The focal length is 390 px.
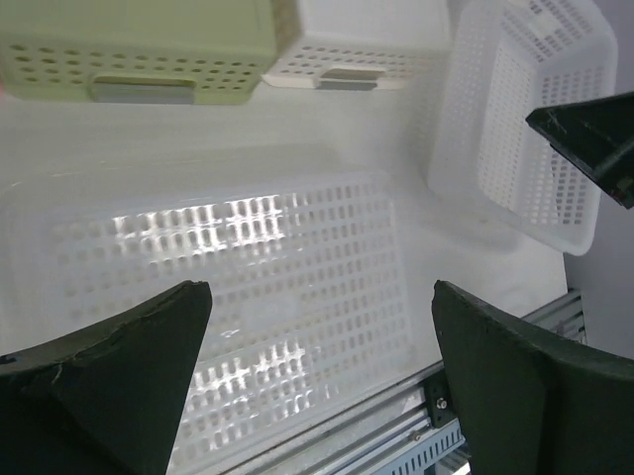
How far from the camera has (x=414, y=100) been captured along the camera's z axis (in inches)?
19.76

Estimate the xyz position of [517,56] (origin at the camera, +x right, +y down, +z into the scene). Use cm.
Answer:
(31.3, -28.9, 60.1)

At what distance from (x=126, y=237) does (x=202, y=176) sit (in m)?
0.090

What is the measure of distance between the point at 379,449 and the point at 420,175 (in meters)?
0.347

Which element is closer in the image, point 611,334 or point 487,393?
point 487,393

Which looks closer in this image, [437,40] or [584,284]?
[437,40]

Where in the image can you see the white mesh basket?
[525, 119]

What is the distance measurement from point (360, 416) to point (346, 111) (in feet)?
1.173

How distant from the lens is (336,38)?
345 millimetres

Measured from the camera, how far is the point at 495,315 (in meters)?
0.105

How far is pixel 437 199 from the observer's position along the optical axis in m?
0.520

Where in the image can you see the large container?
[277, 267]

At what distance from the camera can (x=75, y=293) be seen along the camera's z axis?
1.026 ft

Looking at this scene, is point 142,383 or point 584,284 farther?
point 584,284

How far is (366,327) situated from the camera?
34.1cm

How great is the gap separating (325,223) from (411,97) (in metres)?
0.269

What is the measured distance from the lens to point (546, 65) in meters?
0.610

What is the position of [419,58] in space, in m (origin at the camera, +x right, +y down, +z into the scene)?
(0.112, -0.201, 0.423)

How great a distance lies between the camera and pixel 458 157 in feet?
1.463
